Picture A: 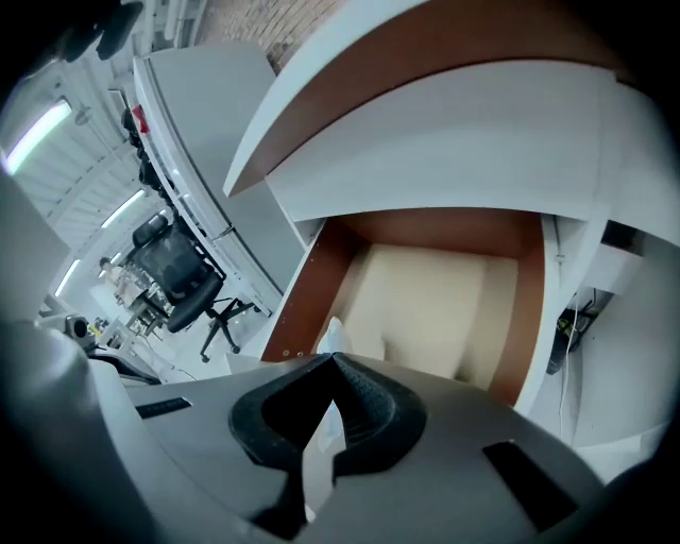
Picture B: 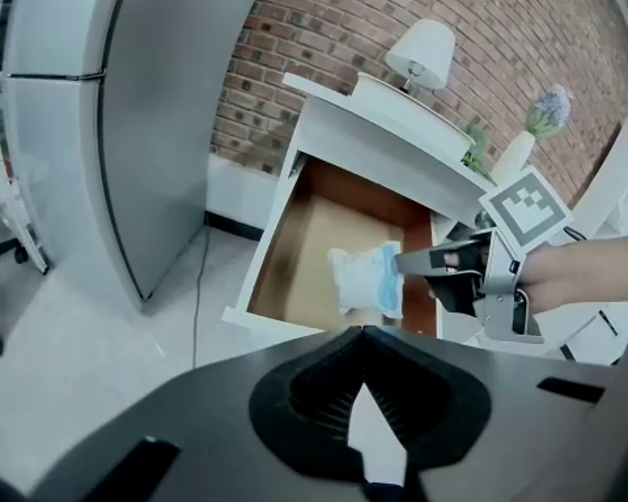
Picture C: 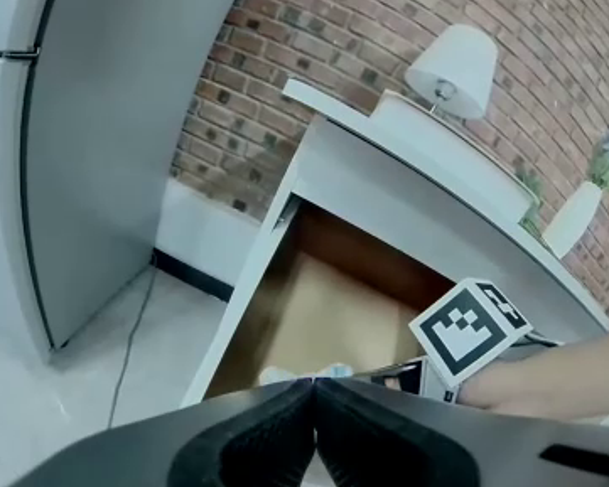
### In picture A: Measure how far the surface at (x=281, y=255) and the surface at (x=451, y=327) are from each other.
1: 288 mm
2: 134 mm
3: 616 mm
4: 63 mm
3

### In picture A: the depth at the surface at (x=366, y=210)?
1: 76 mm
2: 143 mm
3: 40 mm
2

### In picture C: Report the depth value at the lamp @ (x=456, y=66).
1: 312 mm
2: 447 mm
2

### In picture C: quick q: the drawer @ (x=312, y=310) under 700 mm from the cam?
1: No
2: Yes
2

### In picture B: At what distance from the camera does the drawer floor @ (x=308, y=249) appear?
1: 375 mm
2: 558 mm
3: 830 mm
1

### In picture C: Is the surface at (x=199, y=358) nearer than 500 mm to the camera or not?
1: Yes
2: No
2

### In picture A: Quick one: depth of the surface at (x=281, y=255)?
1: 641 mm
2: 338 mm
1

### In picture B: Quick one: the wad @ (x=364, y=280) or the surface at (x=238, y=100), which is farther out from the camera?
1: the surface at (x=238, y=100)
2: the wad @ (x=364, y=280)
1

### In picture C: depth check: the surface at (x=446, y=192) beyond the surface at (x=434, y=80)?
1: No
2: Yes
1

